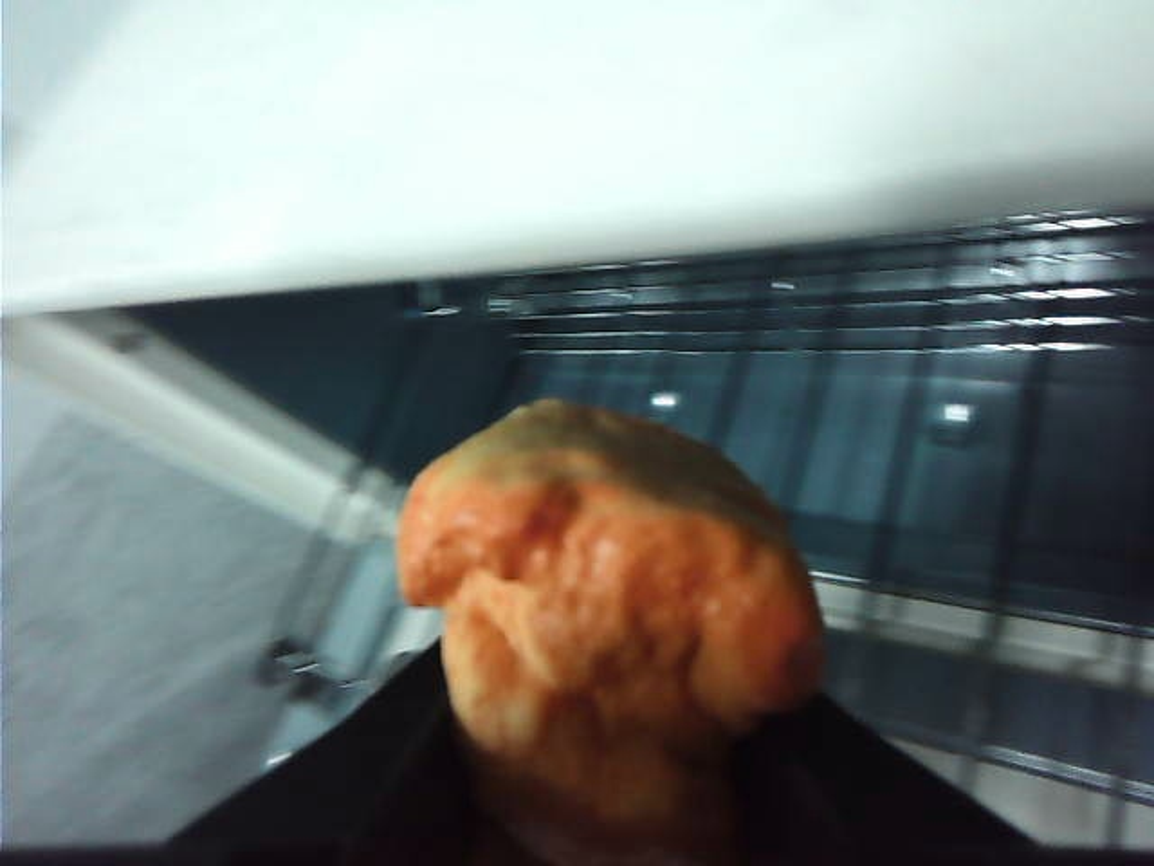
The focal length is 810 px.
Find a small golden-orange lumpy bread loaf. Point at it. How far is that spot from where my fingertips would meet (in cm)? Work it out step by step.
Where the fingertips would meet: pixel (597, 626), depth ≈ 12.3 cm
Small golden-orange lumpy bread loaf: pixel (622, 590), depth ≈ 7.6 cm
Ahead = object depth − fingertip depth = 7.6 − 12.3 = -4.7 cm
Right of the fingertips ≈ 0.2 cm
Down from the fingertips ≈ -1.5 cm
Straight-line distance = √(ahead² + right² + down²) = √((-4.7)² + 0.2² + (-1.5)²) = 4.9 cm
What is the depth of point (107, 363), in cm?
22.5
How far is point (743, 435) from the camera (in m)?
0.27
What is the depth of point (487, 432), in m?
0.10
